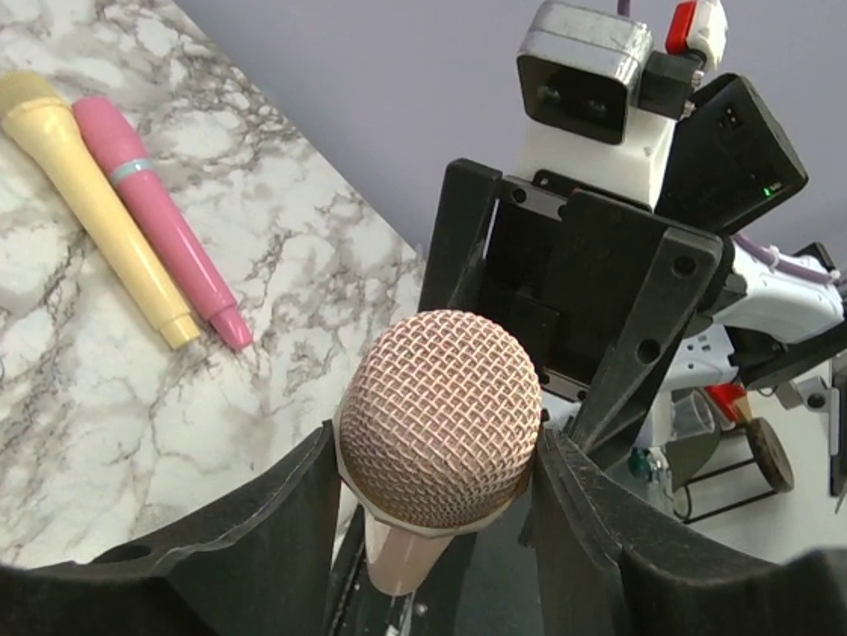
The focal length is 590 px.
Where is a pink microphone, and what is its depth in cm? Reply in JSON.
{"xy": [113, 144], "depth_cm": 47.7}
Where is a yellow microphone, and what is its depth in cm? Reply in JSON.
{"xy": [36, 120], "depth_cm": 43.6}
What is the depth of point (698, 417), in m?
1.16
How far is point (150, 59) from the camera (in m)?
0.60
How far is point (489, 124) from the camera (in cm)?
72.5
